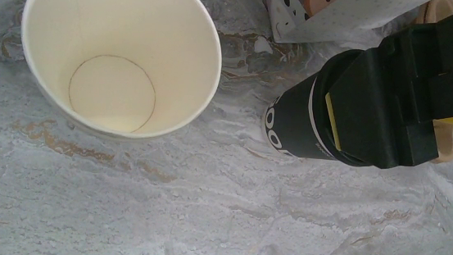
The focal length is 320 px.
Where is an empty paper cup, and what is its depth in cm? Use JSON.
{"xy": [123, 47], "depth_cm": 23.2}
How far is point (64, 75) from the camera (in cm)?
20.8
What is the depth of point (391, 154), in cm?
16.0
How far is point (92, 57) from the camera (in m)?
0.23
